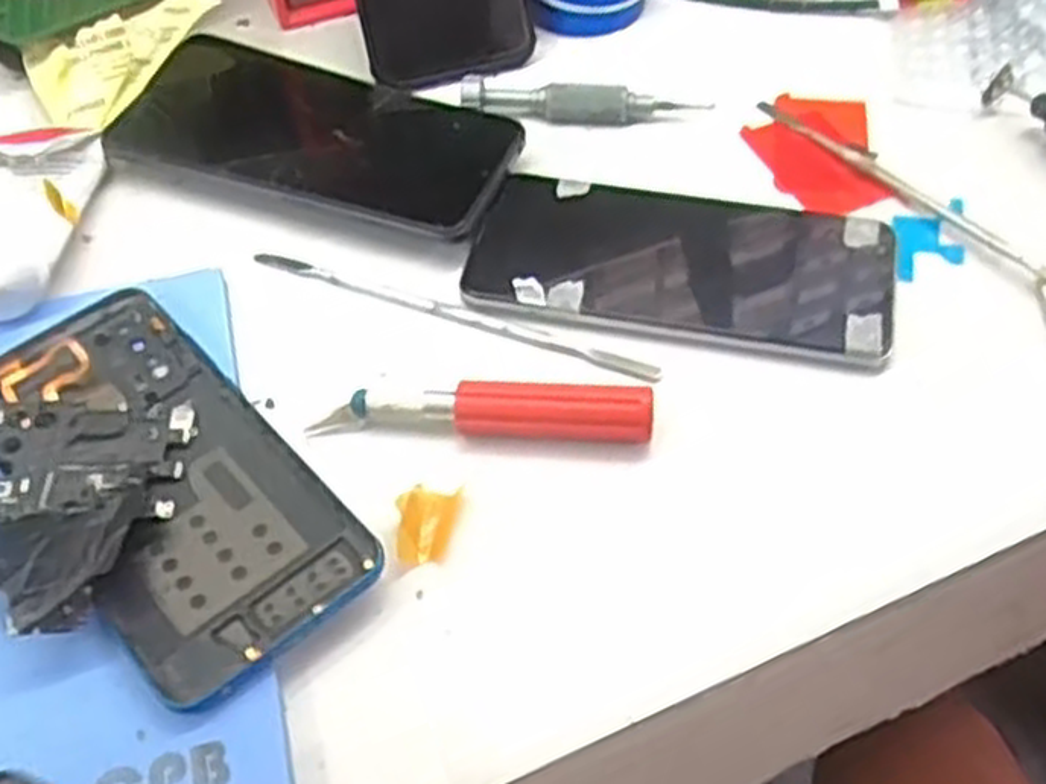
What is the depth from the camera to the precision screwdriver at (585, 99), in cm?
48.3
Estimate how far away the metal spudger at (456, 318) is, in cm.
41.2
